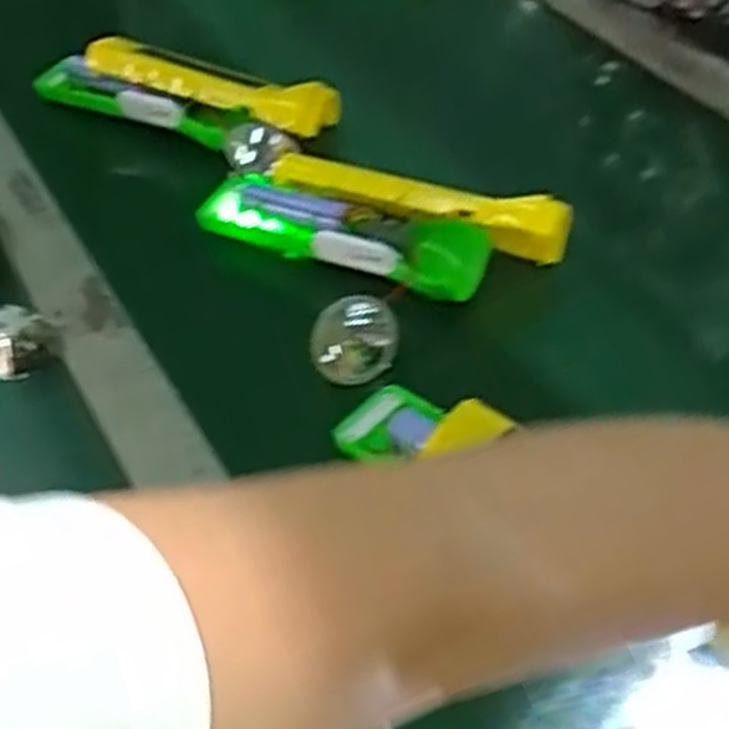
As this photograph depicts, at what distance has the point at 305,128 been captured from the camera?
0.62 metres

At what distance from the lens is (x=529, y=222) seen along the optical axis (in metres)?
0.53

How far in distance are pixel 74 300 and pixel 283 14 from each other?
16.74 inches

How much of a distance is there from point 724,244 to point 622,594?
588 mm

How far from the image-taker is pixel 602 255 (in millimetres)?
875

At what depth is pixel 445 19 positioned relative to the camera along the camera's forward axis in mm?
840

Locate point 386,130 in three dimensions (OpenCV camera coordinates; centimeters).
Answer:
(1.5, -20.7, 89.5)

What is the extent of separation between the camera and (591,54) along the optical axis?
807 millimetres

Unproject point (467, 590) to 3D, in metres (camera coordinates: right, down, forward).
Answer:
(0.025, 0.058, 0.250)

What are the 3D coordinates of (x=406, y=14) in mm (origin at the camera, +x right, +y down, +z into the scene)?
(30, -288, 841)

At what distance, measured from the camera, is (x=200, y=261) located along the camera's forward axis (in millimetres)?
738

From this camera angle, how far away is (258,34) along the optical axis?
2.838 feet

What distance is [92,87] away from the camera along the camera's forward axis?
649mm

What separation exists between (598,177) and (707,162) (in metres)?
0.10

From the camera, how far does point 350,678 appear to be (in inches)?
9.12
